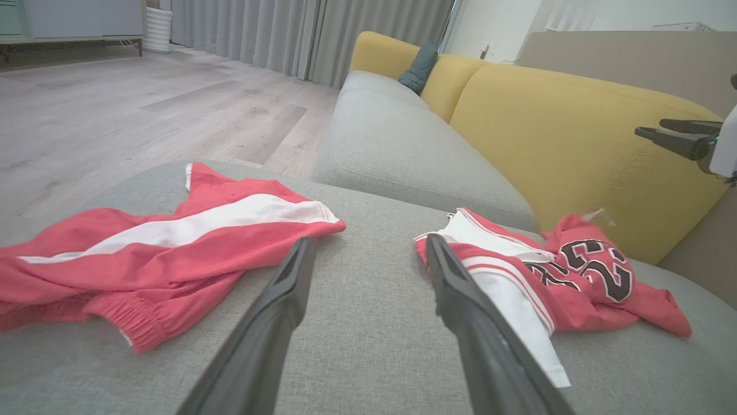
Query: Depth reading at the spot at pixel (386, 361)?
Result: 20.6 cm.
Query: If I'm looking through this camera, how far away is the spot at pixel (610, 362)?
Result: 25.8 cm.
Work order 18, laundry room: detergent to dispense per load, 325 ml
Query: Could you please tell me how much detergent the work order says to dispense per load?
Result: 325 ml
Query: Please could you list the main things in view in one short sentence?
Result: There are two red and white garments, a grey and yellow sofa, a dark teal pillow, grey curtains, a pale floor and parts of robot grippers.
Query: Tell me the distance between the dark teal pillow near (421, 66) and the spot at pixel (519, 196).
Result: 184.2 cm.
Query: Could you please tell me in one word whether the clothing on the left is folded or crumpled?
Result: Crumpled
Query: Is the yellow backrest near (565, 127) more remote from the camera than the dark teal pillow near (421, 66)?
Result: No.
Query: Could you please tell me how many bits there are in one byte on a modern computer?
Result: Eight bits
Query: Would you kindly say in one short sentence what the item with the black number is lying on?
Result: It is lying on the grey sofa seat.
